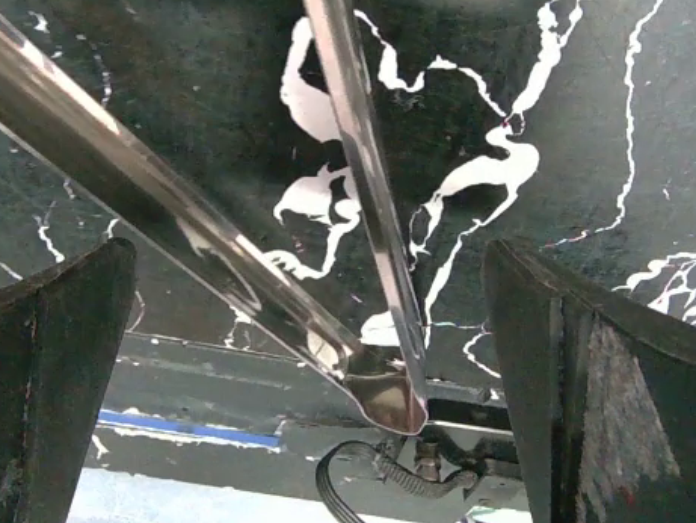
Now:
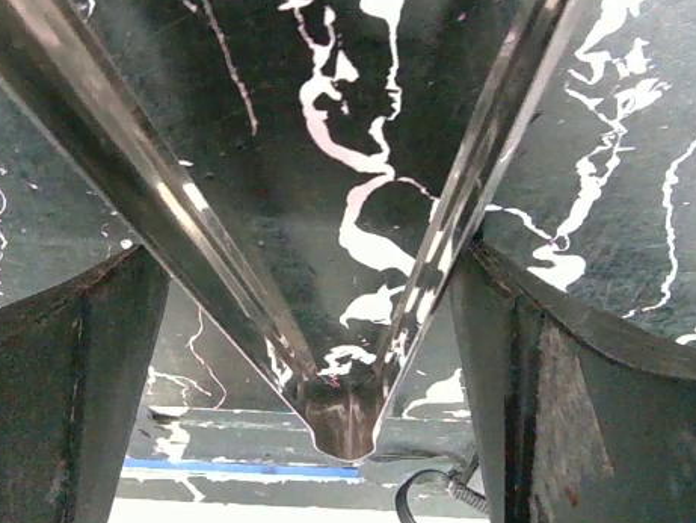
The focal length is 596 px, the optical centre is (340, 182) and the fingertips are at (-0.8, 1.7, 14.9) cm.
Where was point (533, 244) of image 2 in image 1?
[487, 122]
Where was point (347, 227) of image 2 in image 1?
[290, 75]
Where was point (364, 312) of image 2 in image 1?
[301, 202]
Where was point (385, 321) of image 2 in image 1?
[323, 218]
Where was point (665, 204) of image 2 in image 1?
[626, 81]
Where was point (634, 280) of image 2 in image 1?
[589, 187]
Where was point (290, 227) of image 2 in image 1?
[229, 69]
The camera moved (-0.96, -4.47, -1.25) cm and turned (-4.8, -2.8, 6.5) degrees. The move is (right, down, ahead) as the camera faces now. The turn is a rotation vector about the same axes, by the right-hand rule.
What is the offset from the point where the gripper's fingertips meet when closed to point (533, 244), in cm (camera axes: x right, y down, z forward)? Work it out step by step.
Same point in image 1: (487, 122)
Lens distortion: small
With the camera's turn undone = (487, 122) rotated by (4.8, 2.8, -6.5) degrees = (510, 51)
Shift in y = 51 - 244 = -193 px
Pixels from centre = 51 - 182 = -131 px
Depth = (focal length · move down - pixels from centre · move ahead) / shift = (596 · (-4.47) - (-131) · (-1.25)) / (-193) = (-2664.12 - 163.75) / (-193) = -2827.87 / (-193) = 14.7 cm
Right of the camera = (x - centre x) · depth / focal length = (533 - 340) · 14.7 / 596 = 4.8 cm
Down from the camera = (y - centre y) · depth / focal length = (244 - 182) · 14.7 / 596 = 1.5 cm
Offset = (right, down, depth) - fingertips = (4.8, 1.5, 14.7) - (-0.8, 1.7, 14.9) = (5.6, -0.2, -0.2) cm
Between the fingers? no
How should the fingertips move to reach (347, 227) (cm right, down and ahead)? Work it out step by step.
Same point in image 1: (290, 75)
Lens distortion: small
With the camera's turn undone = (290, 75) rotated by (4.8, 2.8, -6.5) degrees = (304, 28)
Shift in y = 28 - 227 = -199 px
Pixels from centre = 28 - 182 = -154 px
Depth = (focal length · move down - pixels from centre · move ahead) / shift = (596 · (-4.47) - (-154) · (-1.25)) / (-199) = (-2664.12 - 192.5) / (-199) = -2856.62 / (-199) = 14.4 cm
Right of the camera = (x - centre x) · depth / focal length = (347 - 340) · 14.4 / 596 = 0.2 cm
Down from the camera = (y - centre y) · depth / focal length = (227 - 182) · 14.4 / 596 = 1.1 cm
Offset = (right, down, depth) - fingertips = (0.2, 1.1, 14.4) - (-0.8, 1.7, 14.9) = (1.0, -0.6, -0.5) cm
Between the fingers? yes
